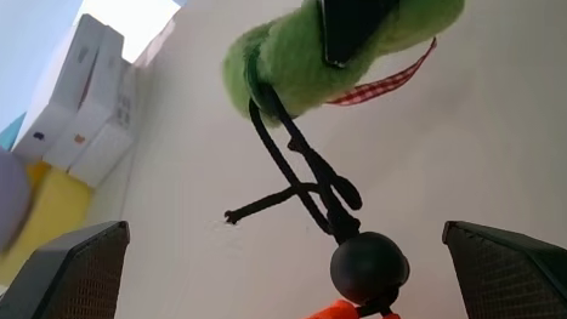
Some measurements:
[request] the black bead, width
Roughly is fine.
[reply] approx. 0.02 m
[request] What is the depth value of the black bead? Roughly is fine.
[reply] approx. 0.12 m
